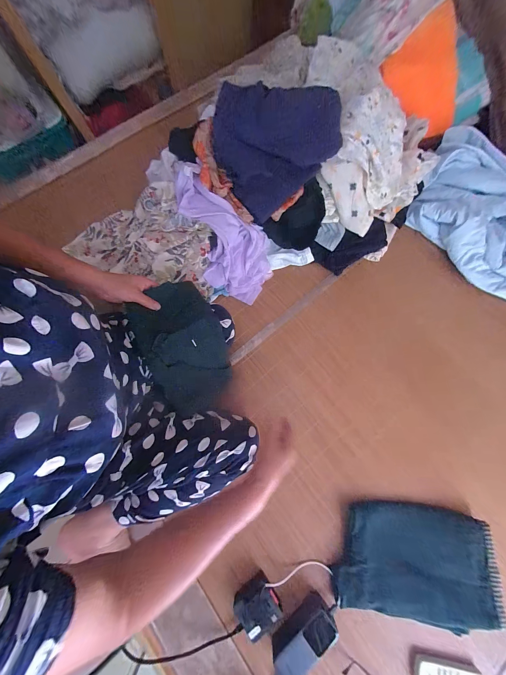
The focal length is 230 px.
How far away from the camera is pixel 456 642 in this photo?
46.4 cm

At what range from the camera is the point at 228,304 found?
2.131ft

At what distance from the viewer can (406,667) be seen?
1.467ft

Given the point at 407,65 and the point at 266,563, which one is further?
the point at 407,65

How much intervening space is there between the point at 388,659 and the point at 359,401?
1.644 ft

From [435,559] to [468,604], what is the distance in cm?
7.0

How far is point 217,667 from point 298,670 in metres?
0.170

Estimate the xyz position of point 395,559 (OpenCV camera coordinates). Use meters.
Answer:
(0.308, 0.480, 0.489)

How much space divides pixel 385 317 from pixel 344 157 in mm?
426

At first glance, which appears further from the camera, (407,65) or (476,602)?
(407,65)

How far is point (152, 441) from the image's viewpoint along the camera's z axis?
0.407 meters

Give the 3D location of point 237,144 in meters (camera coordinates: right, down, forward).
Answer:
(-0.035, -0.437, 0.514)

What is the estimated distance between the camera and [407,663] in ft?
1.475

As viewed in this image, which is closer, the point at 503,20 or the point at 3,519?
the point at 3,519

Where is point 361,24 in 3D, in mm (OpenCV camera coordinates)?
(379, -1095, 792)

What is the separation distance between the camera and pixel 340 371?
0.618 metres

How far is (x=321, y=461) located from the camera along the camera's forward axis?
21.66 inches

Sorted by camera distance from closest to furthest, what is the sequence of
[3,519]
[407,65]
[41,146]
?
[3,519], [407,65], [41,146]

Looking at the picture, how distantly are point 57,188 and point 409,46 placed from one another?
55.01 inches

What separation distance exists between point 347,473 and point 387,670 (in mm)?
348

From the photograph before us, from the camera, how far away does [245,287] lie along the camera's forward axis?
64.8 centimetres

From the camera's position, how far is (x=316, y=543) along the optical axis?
509 millimetres

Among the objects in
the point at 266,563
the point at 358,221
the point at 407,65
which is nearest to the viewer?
the point at 266,563
